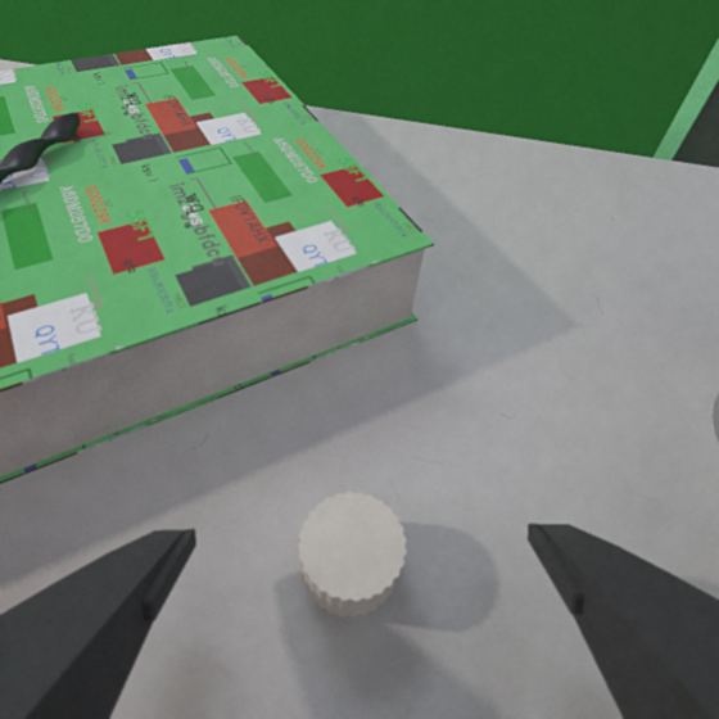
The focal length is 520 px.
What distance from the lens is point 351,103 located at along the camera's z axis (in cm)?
55.5

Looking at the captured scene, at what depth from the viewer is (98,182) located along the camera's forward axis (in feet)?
0.527

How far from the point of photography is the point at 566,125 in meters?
0.532

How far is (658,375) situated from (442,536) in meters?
0.094

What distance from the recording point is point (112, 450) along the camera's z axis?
0.469 feet

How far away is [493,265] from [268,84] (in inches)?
4.51

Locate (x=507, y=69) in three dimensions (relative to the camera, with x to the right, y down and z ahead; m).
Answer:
(0.144, -0.280, 0.502)

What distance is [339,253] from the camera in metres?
0.147

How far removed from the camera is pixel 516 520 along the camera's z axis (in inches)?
5.41

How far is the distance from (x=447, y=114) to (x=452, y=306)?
0.437 metres

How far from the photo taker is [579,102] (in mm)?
513

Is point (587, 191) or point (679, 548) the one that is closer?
point (679, 548)

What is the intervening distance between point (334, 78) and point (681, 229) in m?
0.428

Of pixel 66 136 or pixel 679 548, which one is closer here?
pixel 679 548

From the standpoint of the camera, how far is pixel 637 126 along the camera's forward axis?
1.709ft

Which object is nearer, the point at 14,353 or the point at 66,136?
the point at 14,353

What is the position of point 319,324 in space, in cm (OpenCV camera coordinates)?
(-1.2, -1.1, 15.6)
